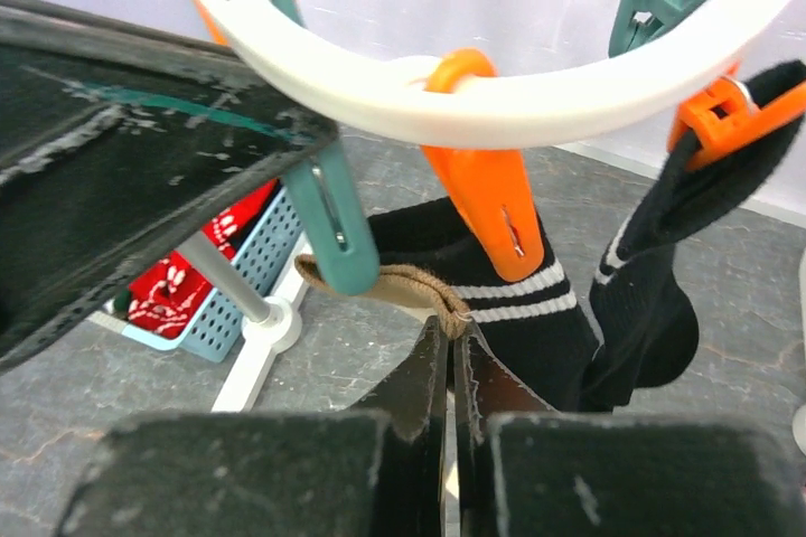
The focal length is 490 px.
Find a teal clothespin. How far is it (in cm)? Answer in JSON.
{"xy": [319, 185], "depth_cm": 10.6}
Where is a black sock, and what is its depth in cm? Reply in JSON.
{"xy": [682, 201], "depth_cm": 12.0}
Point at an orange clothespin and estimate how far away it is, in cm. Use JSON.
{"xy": [481, 173], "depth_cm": 9.7}
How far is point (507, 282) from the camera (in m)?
0.130
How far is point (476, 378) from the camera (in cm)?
9.3
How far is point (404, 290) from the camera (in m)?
0.130
